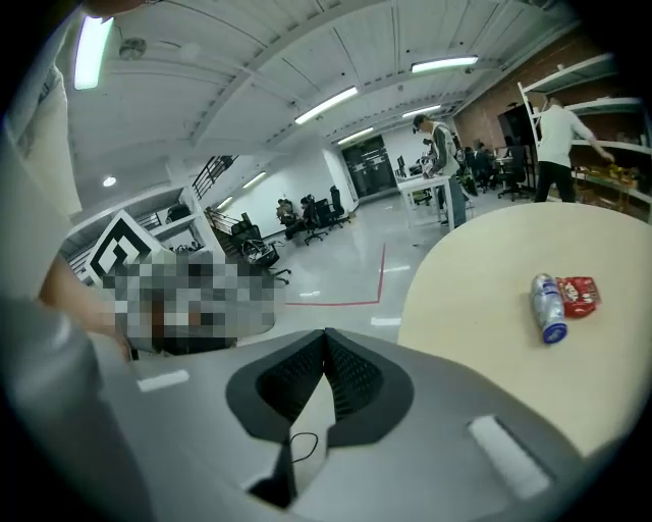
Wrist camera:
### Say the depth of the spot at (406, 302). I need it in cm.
About 25.8 cm from the camera.

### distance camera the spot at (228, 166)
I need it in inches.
Close to 163.8 in.

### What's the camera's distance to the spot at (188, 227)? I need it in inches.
About 69.9 in.

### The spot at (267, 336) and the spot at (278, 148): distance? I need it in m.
It comes to 4.589 m.

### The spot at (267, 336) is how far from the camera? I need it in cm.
Its depth is about 136.8 cm.

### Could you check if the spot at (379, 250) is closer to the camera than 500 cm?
Yep.

